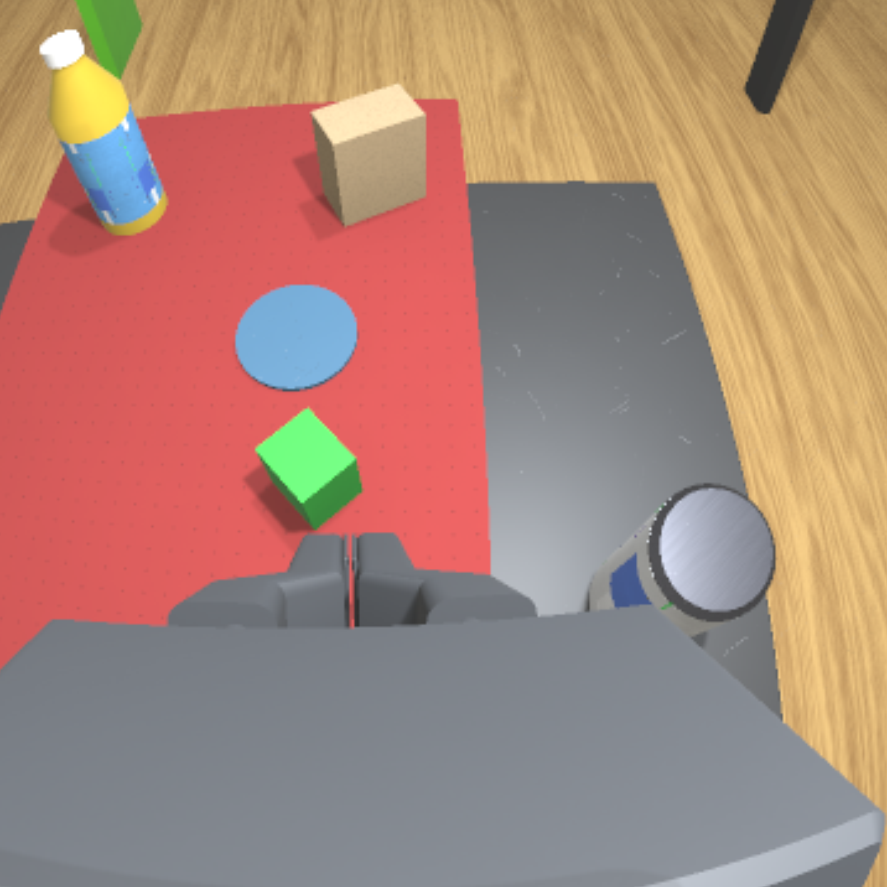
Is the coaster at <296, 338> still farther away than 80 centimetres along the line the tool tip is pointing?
Nope
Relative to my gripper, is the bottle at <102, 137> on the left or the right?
Left, no doubt.
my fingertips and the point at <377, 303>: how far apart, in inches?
About 14.4 inches straight-line.
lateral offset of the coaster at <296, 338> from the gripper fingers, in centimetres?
3.6 centimetres left or so.
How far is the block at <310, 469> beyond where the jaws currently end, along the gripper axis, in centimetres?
Close to 23.4 centimetres.
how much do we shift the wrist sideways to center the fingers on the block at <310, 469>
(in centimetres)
It comes to 2.0 centimetres left.
